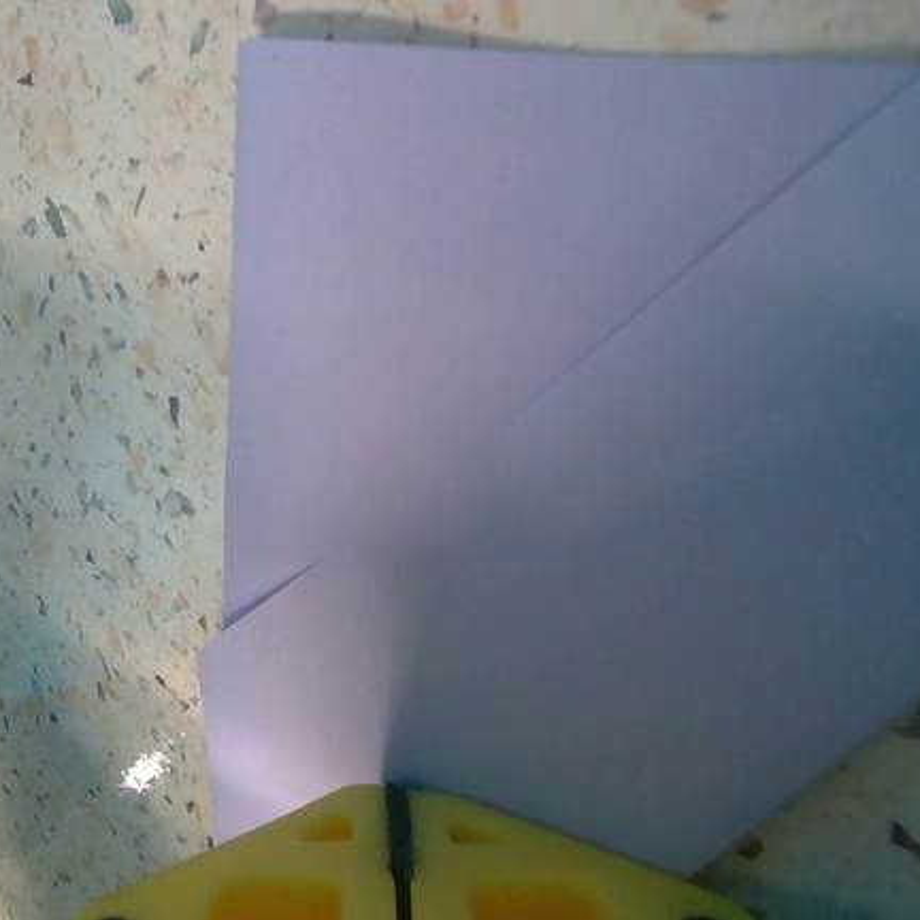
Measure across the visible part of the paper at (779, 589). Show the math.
Physical span: about 3.4 cm
Opposite edges: (592, 355), (882, 719)
Span in the image = sqrt((882 - 592)^2 + (719 - 355)^2) = 465 px
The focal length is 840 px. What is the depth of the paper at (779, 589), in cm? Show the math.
Distance from the camera = focal length * physical span / span in the image = 840 * 3.4 / 465 = 6.1 cm
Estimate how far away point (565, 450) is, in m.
0.07
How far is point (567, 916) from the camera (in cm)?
7.0
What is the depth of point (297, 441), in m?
0.09
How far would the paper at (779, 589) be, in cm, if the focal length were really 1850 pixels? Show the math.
Distance from the camera = focal length * physical span / span in the image = 1850 * 3.4 / 465 = 13.5 cm
